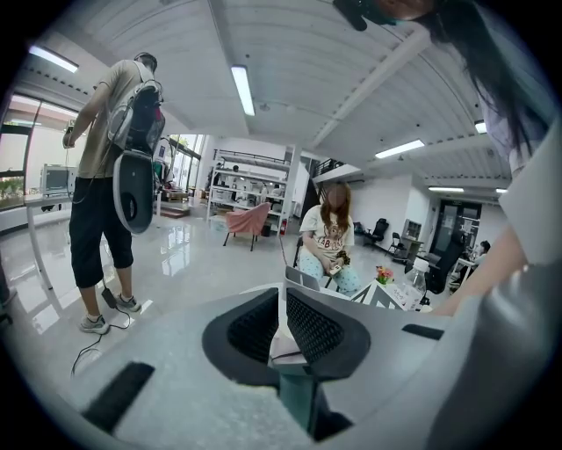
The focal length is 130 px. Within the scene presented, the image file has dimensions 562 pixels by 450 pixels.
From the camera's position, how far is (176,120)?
2467 mm

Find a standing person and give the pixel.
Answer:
[95, 159]

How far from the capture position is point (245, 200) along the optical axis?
3499mm

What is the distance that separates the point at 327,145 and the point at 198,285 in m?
4.327

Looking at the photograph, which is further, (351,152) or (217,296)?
(351,152)

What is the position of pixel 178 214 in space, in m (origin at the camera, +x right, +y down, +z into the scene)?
(-2.771, -0.273, 3.094)

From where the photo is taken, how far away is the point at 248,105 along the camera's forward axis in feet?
5.799

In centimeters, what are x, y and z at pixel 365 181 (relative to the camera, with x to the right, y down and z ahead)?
(366.3, -183.5, 500.7)

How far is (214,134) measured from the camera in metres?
3.188

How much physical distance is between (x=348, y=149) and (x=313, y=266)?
3894 millimetres

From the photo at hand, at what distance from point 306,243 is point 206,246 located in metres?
1.704

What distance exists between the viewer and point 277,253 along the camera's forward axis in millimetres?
2314

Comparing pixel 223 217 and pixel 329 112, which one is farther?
pixel 223 217

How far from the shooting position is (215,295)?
43.24 inches

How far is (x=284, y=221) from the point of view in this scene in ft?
11.471

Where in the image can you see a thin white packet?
[285,342]

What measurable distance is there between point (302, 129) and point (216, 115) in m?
2.184

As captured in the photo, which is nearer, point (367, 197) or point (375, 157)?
point (375, 157)

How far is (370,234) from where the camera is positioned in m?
4.268
